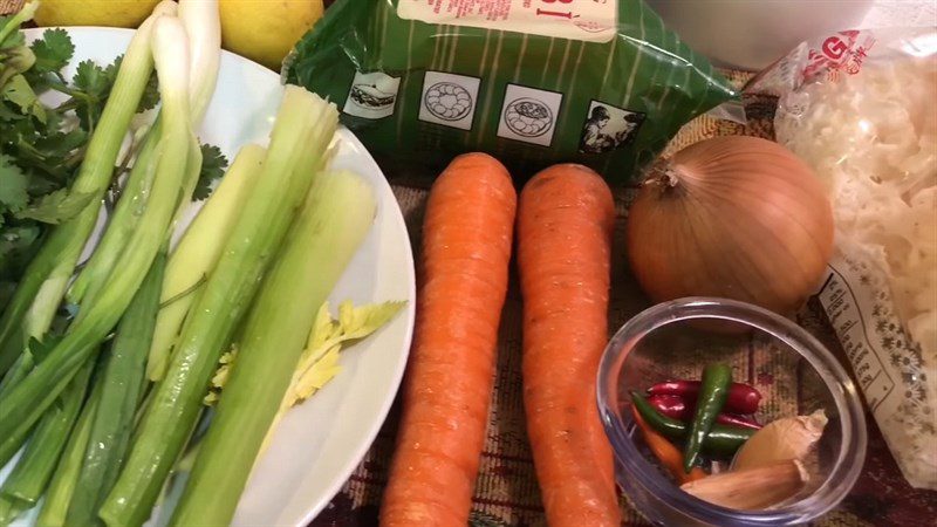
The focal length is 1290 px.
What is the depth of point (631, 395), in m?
0.477
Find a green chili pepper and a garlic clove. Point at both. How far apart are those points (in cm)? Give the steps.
Green chili pepper: pixel (679, 430), depth ≈ 46.8 cm
Garlic clove: pixel (752, 486), depth ≈ 44.2 cm
Offset in the image plane ≈ 2.6 cm
Depth offset = 46.8 - 44.2 = 2.6 cm
Straight-line distance = sqrt(offset in the image plane^2 + depth offset^2) = sqrt(2.6^2 + 2.6^2) = 3.7 cm
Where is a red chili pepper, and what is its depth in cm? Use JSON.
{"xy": [732, 403], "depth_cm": 48.3}
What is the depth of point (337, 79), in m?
0.521
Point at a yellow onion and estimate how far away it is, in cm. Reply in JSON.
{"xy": [731, 225], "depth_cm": 48.0}
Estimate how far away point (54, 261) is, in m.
0.454
